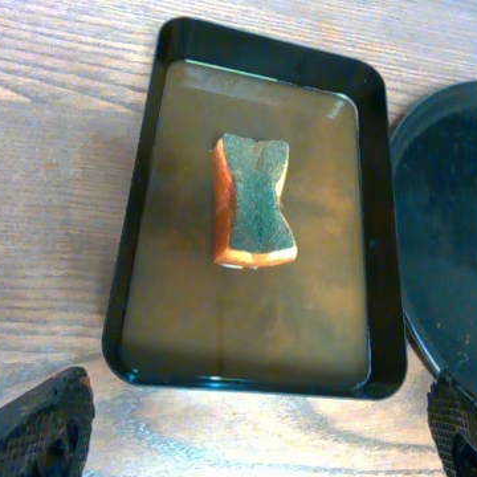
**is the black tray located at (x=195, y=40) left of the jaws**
Yes

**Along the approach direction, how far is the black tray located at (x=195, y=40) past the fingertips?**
31.2 cm

